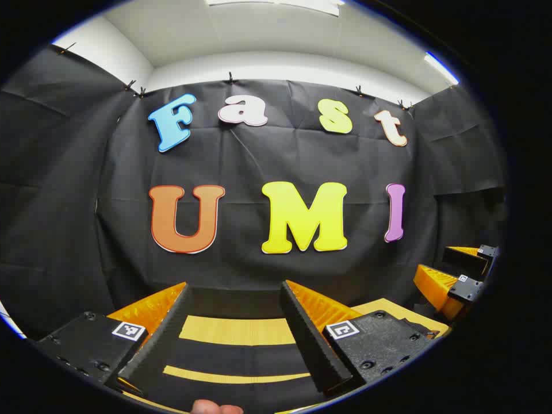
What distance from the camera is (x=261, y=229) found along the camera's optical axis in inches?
25.36

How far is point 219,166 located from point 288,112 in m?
0.43

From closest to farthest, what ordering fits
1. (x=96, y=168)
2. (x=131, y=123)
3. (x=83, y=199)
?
(x=83, y=199) < (x=96, y=168) < (x=131, y=123)

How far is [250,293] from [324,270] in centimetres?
29.4

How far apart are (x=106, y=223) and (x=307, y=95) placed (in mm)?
1180

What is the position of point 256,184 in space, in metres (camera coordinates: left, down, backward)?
(0.072, -0.096, -0.672)

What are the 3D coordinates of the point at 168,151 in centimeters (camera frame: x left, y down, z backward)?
(45.8, -28.5, -67.4)

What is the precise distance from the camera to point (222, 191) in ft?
2.16

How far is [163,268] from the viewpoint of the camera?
568 mm

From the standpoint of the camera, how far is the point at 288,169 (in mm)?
694

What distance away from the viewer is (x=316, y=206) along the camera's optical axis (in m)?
0.68

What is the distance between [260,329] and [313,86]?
51.17 inches

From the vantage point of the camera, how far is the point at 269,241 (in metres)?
0.64

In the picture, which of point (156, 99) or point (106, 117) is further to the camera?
point (156, 99)

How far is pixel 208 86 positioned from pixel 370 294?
138.0 centimetres

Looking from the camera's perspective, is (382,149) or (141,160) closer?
(141,160)

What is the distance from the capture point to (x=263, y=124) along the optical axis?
28.61 inches

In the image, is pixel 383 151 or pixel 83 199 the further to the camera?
pixel 383 151

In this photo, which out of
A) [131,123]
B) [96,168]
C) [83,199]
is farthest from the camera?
[131,123]

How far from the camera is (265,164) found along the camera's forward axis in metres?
0.69

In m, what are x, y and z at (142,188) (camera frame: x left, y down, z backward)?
(0.559, -0.093, -0.626)

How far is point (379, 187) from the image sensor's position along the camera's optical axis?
72.1cm

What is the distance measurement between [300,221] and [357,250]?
282 millimetres
